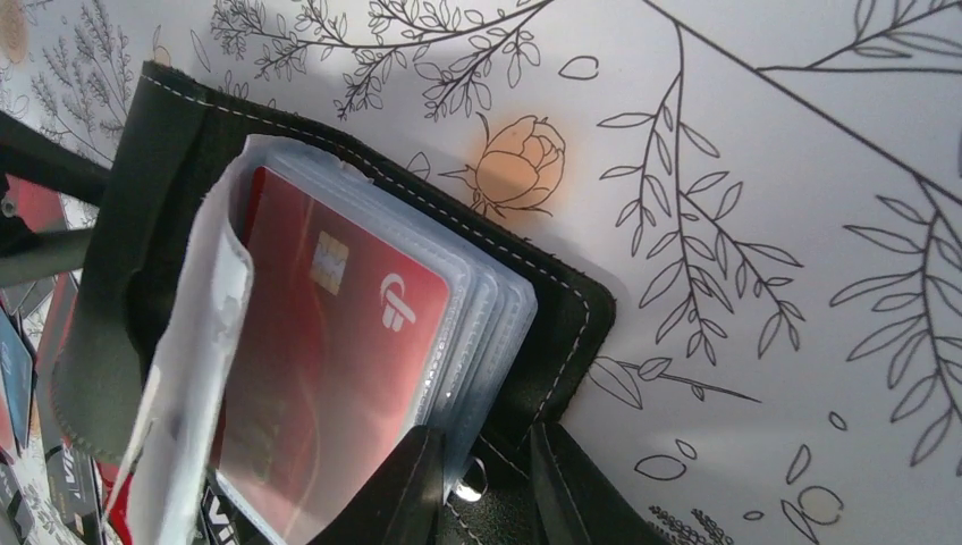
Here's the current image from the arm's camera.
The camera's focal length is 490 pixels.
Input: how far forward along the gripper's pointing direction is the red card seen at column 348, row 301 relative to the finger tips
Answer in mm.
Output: About 8 millimetres, forward only.
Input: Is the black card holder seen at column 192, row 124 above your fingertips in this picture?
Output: Yes.
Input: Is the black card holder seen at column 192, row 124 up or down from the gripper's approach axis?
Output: The gripper should go up.
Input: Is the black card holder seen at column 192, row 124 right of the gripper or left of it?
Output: Should be left.
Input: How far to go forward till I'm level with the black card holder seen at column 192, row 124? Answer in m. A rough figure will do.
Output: Estimated 0.04 metres.
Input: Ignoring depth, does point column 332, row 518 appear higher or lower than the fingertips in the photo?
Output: Point column 332, row 518 is lower in the photo.
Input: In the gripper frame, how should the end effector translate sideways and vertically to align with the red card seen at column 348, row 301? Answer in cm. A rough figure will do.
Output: It's 3 centimetres left and 3 centimetres up in the gripper's frame.
